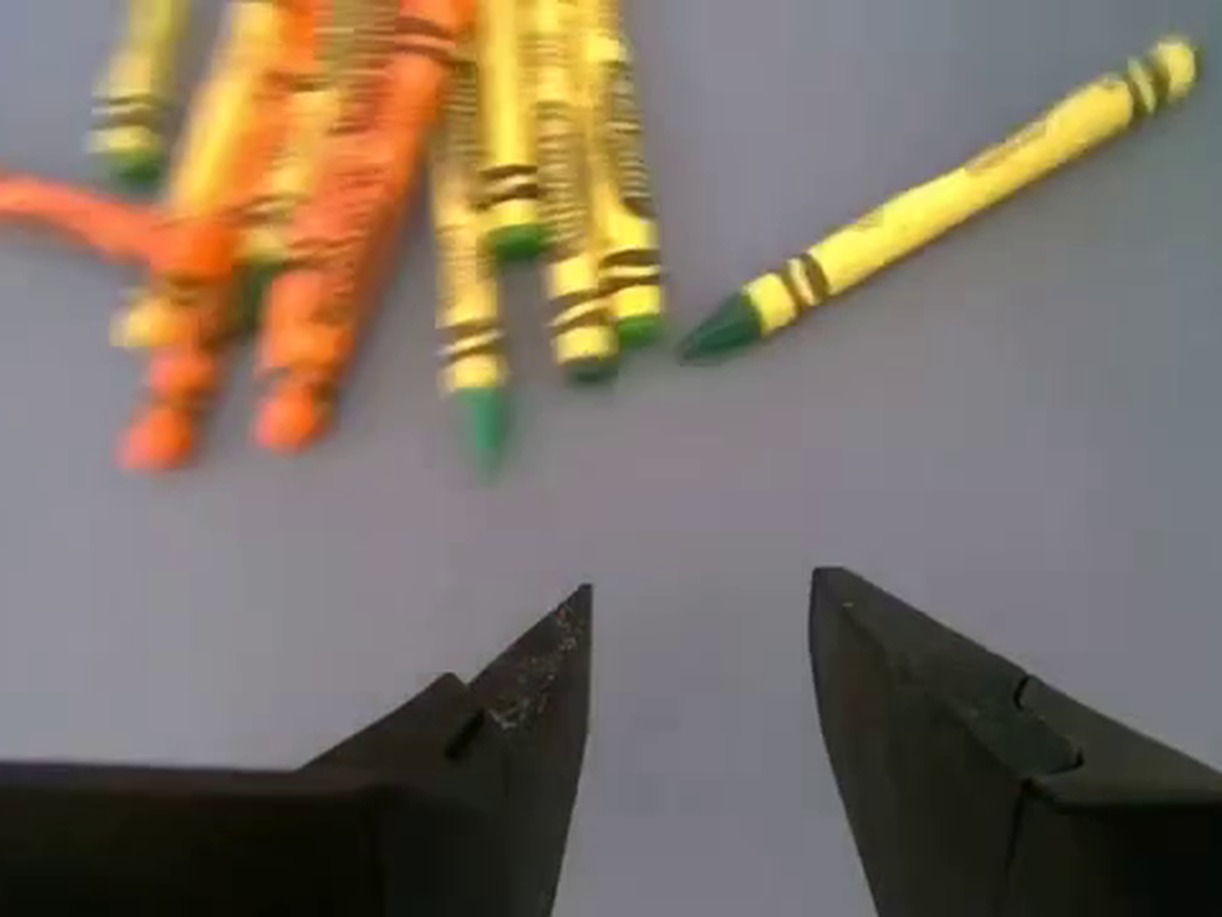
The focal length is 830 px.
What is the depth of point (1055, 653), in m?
0.12
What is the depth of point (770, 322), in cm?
13.3
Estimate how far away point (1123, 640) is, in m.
0.12
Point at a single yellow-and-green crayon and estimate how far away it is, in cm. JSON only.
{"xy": [943, 189], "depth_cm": 13.0}
